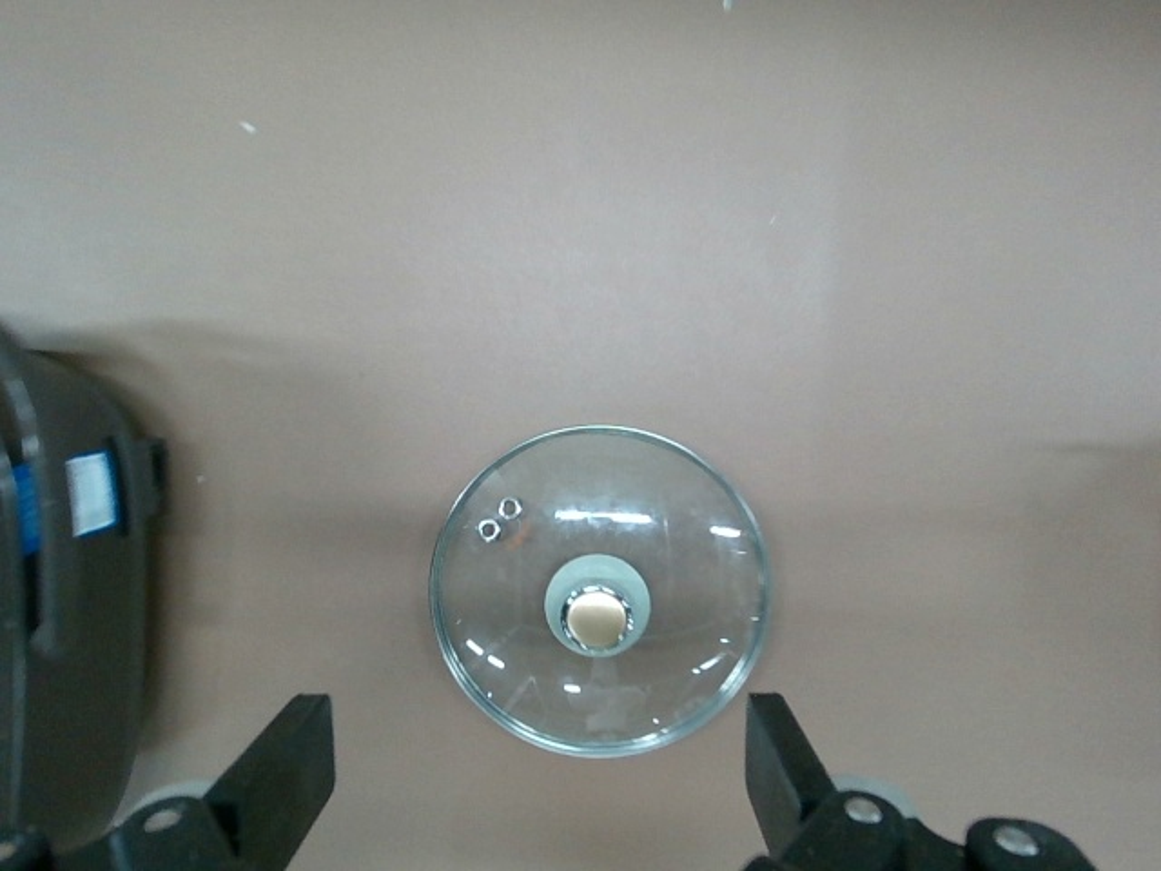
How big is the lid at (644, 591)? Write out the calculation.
Actual span ≈ 24.3 cm
Endpoints: (430, 591), (770, 591)
Span in the image = 770 − 430 = 340 px
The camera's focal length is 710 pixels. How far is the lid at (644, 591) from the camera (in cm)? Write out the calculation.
Depth = focal length × actual span ÷ span in the image = 710 × 24.3 ÷ 340 = 50.7 cm
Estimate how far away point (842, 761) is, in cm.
51.2
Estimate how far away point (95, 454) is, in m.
0.411
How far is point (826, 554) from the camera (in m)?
0.501
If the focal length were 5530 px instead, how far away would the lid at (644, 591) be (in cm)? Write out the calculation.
Depth = focal length × actual span ÷ span in the image = 5530 × 24.3 ÷ 340 = 395.2 cm
